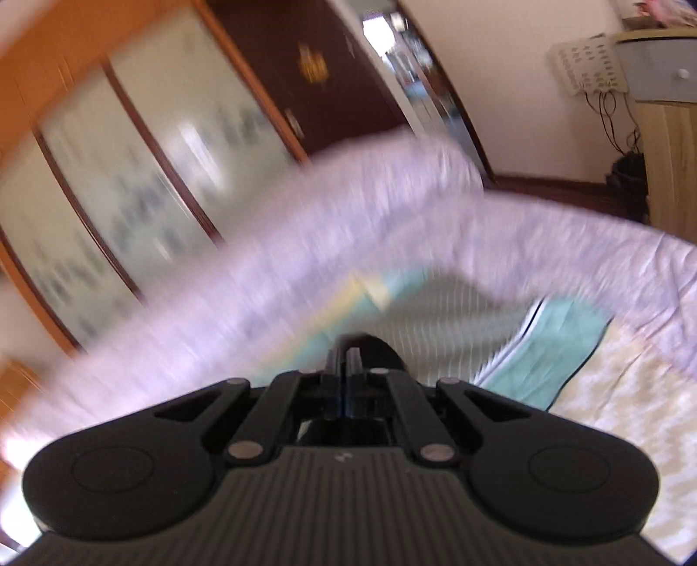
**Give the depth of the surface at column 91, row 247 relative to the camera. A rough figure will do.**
Approximately 141cm

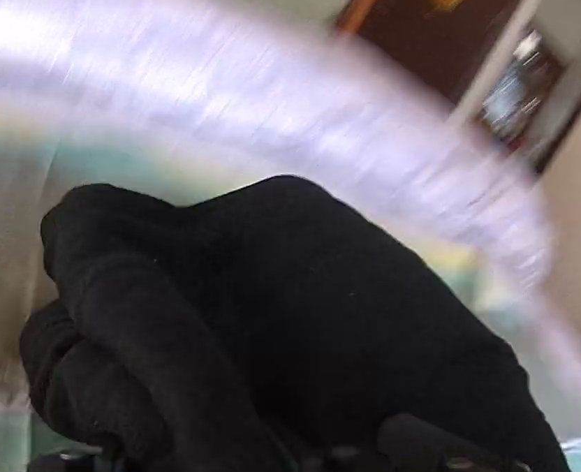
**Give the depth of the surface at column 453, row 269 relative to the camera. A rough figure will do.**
Approximately 61cm

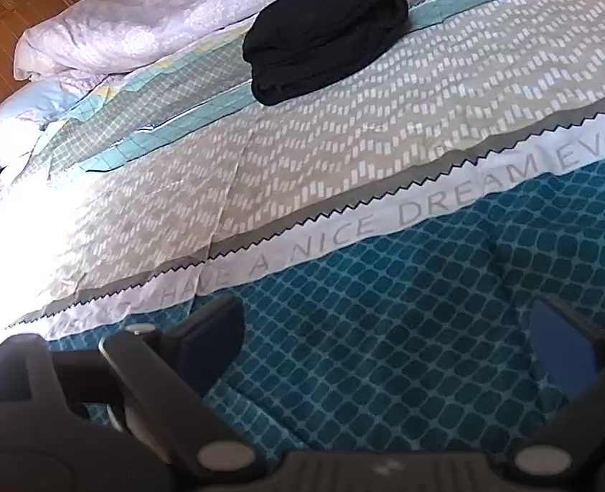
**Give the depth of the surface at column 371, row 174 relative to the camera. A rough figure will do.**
Approximately 40cm

